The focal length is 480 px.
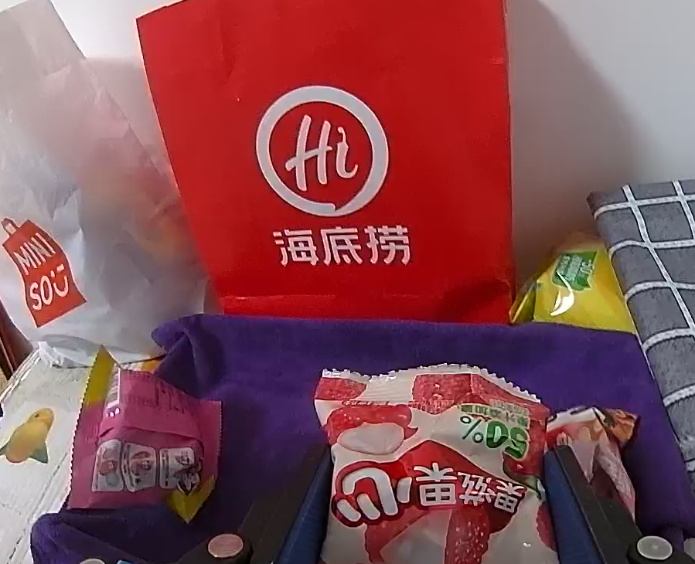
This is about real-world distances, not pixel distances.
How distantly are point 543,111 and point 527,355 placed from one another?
192 millimetres

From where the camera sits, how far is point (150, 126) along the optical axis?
1.357ft

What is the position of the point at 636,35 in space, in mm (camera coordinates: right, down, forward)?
(205, -198, 278)

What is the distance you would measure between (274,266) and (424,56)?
0.178 m

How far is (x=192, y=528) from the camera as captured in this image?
0.797 feet

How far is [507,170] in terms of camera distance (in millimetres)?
263

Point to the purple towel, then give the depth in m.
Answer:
[277, 365], 0.349 m

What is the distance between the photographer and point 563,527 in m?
0.081

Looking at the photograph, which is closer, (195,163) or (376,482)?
(376,482)

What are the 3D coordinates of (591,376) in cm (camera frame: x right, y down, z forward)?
(14.7, 5.6, 25.6)

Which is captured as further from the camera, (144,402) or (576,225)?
(576,225)

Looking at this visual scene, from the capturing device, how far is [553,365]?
0.276 metres

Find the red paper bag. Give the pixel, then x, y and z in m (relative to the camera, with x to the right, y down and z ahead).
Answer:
(338, 141), at (-0.007, -0.083, 0.273)

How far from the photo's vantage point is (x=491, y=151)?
25.7cm

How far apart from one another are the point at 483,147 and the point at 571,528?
22.1cm

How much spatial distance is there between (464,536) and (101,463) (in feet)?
0.688

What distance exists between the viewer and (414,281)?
1.027ft

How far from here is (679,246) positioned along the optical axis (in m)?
0.278

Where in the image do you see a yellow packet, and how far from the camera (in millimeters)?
(570, 288), 299 millimeters

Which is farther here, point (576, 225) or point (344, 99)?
point (576, 225)
